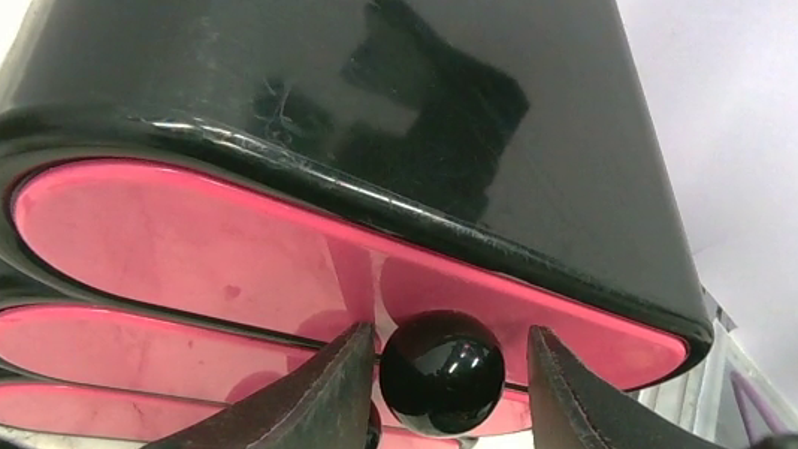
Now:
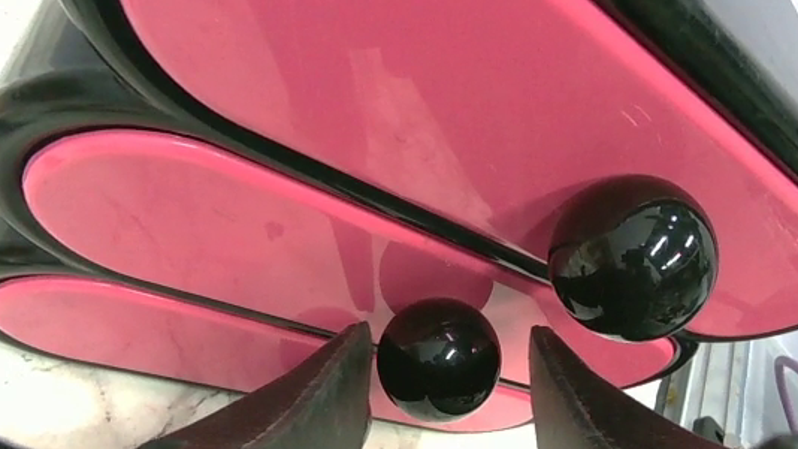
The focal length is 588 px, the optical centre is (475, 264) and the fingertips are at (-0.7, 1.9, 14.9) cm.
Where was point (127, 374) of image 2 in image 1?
[94, 438]
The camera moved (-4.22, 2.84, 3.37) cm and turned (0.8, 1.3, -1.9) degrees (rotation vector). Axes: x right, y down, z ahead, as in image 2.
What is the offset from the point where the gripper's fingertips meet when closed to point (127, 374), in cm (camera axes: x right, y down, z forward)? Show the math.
Match in image 1: (94, 438)
Lens distortion: small
Without the rotation = (94, 438) rotated by (-0.8, -1.3, 1.9) degrees = (67, 436)
Parallax in y = 436 − 374 = 62 px
Pixels from centre = 436 − 264 = 172 px
Depth = (focal length × move down − pixels from centre × move ahead) ÷ parallax = (588 × 2.84 − 172 × 3.37) ÷ 62 = (1669.92 − 579.64) ÷ 62 = 1090.28 ÷ 62 = 17.6 cm
Right of the camera ≈ -10.6 cm
Down from the camera ≈ 3.3 cm
Offset = (right, down, depth) − fingertips = (-10.6, 3.3, 17.6) − (-0.7, 1.9, 14.9) = (-9.9, 1.4, 2.7) cm
If I closed now, would that point be between the fingertips? no
